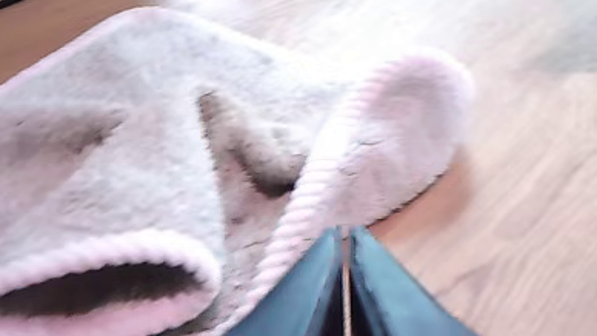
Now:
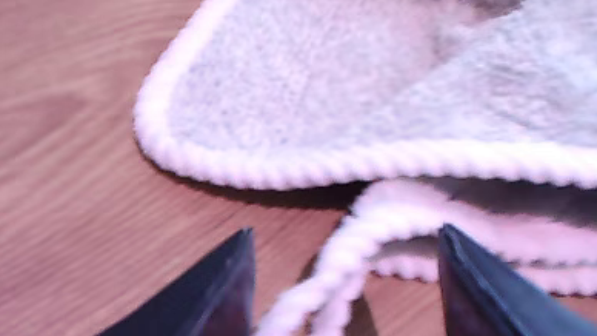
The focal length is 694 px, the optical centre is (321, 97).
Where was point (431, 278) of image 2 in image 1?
out of view
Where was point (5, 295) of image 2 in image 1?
out of view
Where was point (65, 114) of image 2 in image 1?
out of view
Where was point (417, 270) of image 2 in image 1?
out of view
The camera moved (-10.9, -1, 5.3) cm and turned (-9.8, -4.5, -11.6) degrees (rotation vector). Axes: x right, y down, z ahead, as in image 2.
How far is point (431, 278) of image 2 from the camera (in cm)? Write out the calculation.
Same point in image 1: out of view, so can't triangulate
Estimated depth ≈ 18.9 cm
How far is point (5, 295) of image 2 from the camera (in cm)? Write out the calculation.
Same point in image 1: out of view, so can't triangulate
Estimated depth ≈ 16.9 cm
